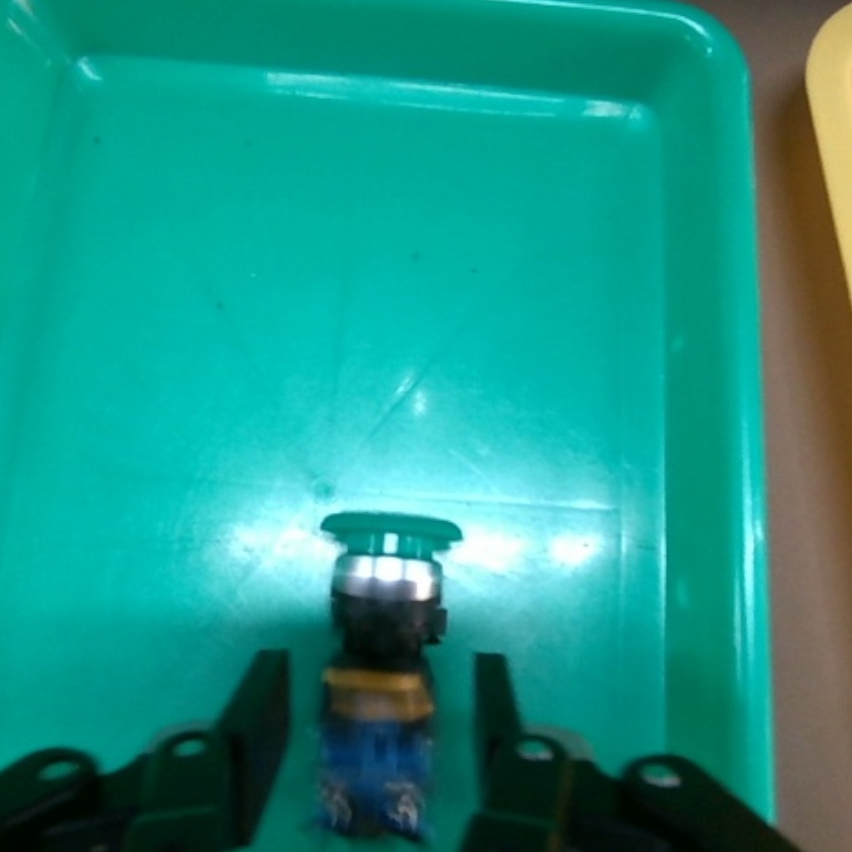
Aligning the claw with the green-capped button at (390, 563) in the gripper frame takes 0 inches to the right and 1 inch up.
